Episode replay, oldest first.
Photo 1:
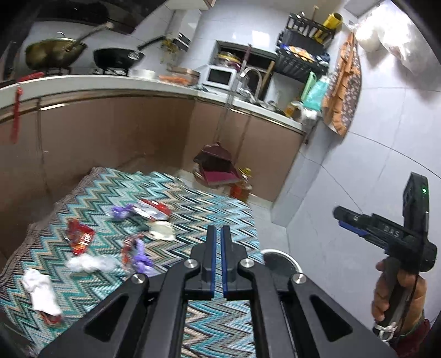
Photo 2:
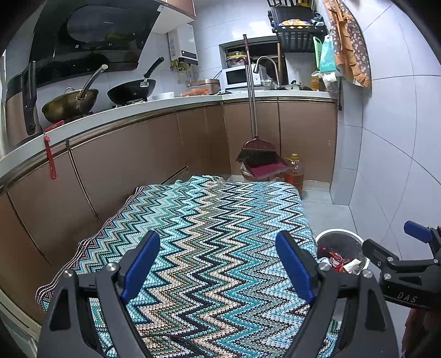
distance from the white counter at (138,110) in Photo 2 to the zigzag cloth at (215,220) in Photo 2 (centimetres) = 53
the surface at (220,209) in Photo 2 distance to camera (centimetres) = 45
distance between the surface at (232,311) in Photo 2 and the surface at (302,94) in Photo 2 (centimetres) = 127
